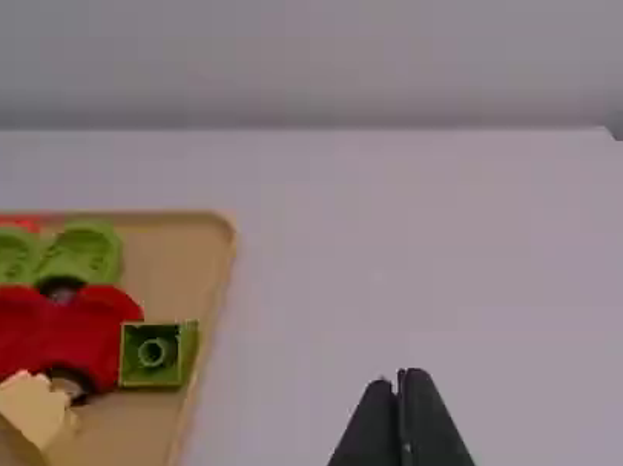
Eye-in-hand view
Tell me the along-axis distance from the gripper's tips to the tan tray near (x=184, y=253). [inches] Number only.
10.8
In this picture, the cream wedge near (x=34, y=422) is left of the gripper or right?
left
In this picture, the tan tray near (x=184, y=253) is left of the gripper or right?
left
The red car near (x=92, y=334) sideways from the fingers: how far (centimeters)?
15.9 to the left
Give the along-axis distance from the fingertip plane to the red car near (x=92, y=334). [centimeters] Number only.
17.5
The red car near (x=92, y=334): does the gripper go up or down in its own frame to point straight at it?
down
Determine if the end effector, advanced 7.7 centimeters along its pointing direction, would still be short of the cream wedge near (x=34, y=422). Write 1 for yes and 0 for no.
1
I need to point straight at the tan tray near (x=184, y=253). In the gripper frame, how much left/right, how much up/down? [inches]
5.7 to the left, then 5.7 down
